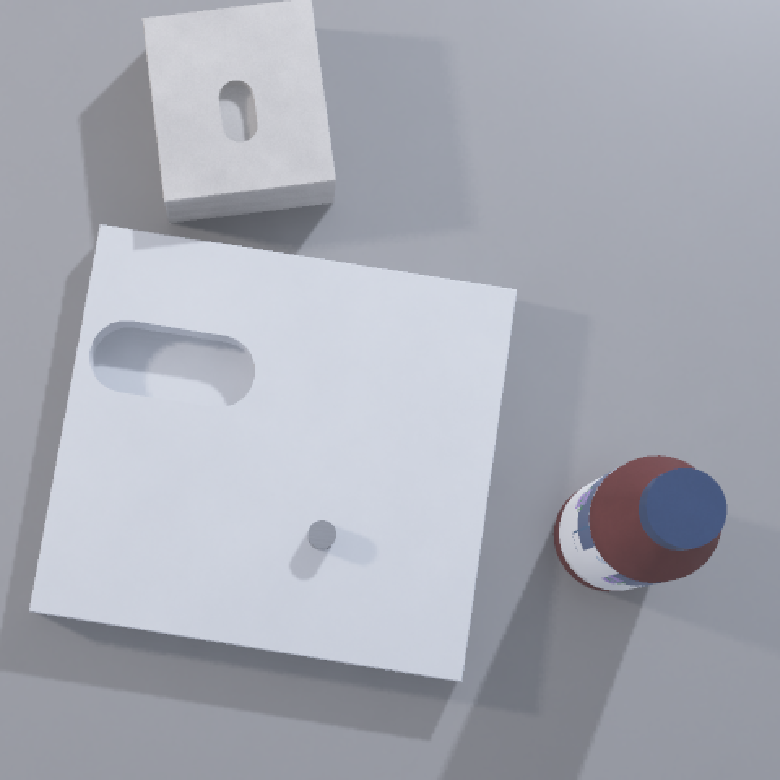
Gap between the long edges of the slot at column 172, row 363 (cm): 3 centimeters
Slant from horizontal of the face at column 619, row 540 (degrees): 67 degrees
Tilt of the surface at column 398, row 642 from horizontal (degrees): 0 degrees
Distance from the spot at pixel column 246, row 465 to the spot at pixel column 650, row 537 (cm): 20 centimeters
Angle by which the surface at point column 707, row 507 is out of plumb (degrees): 90 degrees
